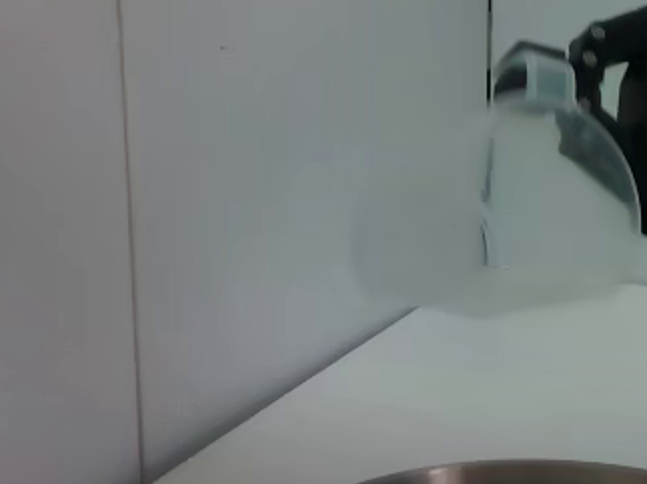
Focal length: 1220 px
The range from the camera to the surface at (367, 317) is 82.3 cm.
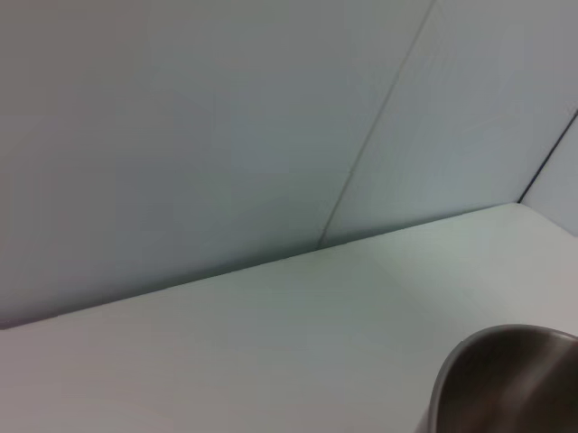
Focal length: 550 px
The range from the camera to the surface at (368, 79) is 42.6 cm.
